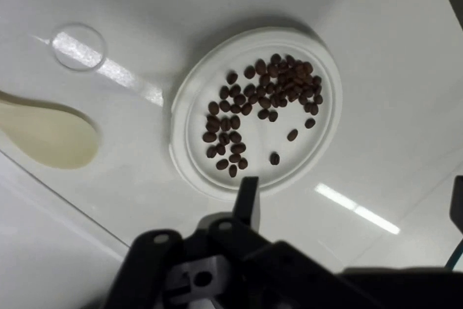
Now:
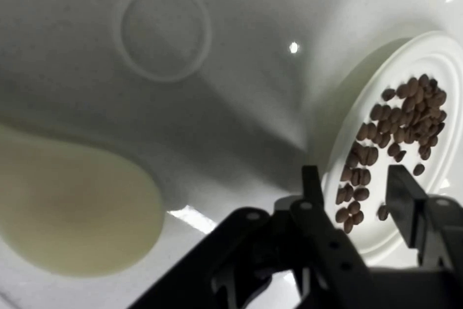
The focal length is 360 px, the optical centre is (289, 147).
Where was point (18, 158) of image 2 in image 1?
[22, 115]
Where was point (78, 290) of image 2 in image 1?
[70, 177]
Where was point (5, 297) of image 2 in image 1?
[34, 176]
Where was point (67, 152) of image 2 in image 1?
[44, 111]
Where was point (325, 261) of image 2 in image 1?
on the gripper
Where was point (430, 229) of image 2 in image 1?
on the gripper
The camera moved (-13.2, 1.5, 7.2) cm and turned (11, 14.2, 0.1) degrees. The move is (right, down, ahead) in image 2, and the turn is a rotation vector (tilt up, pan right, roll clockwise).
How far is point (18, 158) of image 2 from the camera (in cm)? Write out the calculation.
In image 1: (22, 115)
Lens distortion: small
With the camera's turn undone = (22, 115) rotated by (-11, -14.2, -0.1) degrees = (-152, 186)
Disparity in x = -152 - 18 = -170 px
Pixels from centre = -152 - 289 = -441 px
Depth = (focal length * move right - pixels from centre * move ahead) / disparity = (360 * (-13.2) - (-441) * 7.2) / (-170) = (-4752 - (-3175.2)) / (-170) = -1576.8 / (-170) = 9.3 cm
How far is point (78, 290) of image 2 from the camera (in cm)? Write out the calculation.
In image 1: (70, 177)
Lens distortion: small
With the camera's turn undone = (70, 177) rotated by (-11, -14.2, -0.1) degrees = (-91, 265)
Disparity in x = -91 - 78 = -169 px
Pixels from centre = -91 - 289 = -380 px
Depth = (focal length * move right - pixels from centre * move ahead) / disparity = (360 * (-13.2) - (-380) * 7.2) / (-169) = (-4752 - (-2736)) / (-169) = -2016 / (-169) = 11.9 cm
